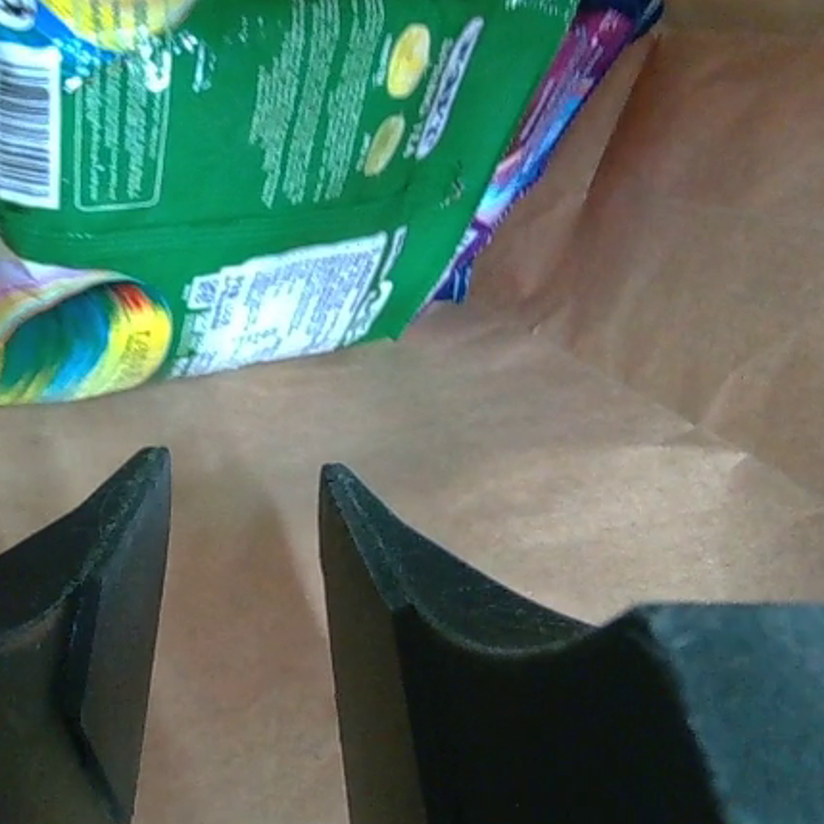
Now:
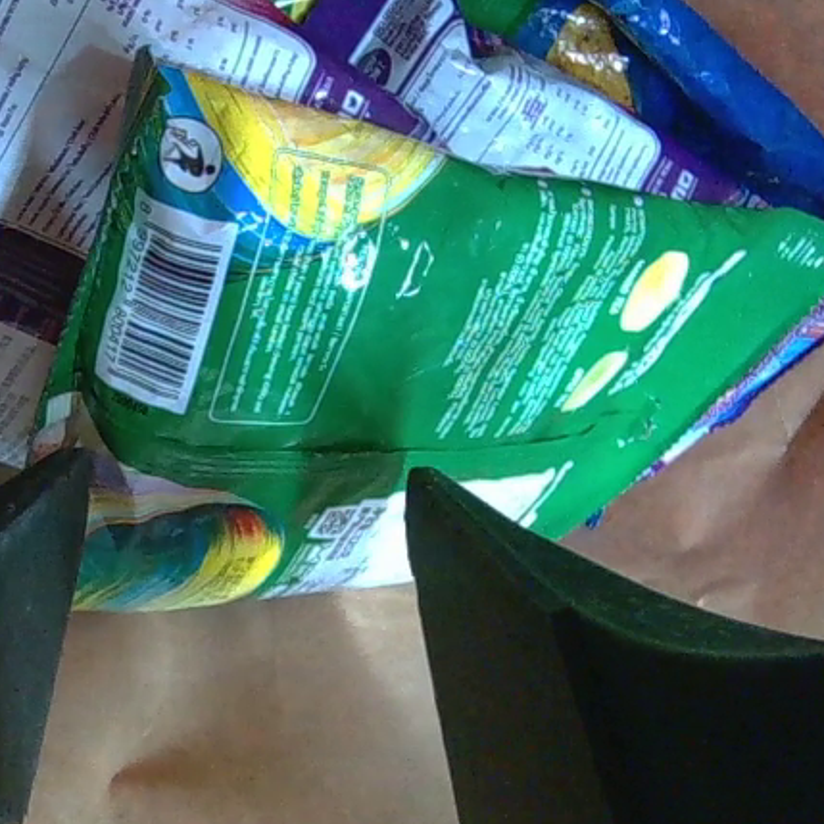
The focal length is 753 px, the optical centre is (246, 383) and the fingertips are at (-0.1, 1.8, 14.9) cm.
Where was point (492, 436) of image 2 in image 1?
[312, 201]
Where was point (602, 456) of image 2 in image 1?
[428, 219]
